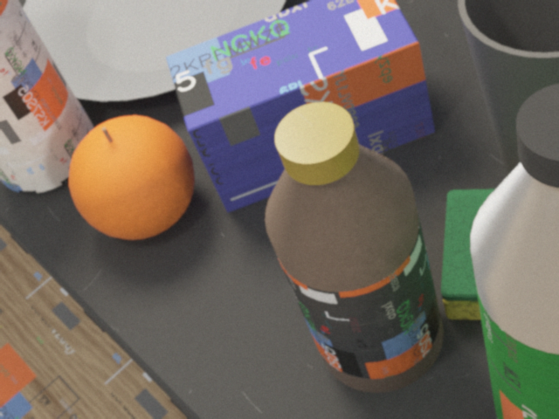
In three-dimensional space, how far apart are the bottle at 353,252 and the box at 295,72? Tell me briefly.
It's about 155 millimetres.
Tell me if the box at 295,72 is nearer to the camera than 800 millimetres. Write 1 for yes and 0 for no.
1
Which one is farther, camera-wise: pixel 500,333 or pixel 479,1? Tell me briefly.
The farther one is pixel 479,1.
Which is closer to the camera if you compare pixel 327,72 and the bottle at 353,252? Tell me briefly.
The bottle at 353,252 is closer.
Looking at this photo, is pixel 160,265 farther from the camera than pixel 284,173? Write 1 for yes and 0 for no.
1
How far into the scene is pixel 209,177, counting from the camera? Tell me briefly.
It's 574 millimetres away.
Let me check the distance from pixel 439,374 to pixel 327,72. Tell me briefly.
Approximately 162 millimetres.
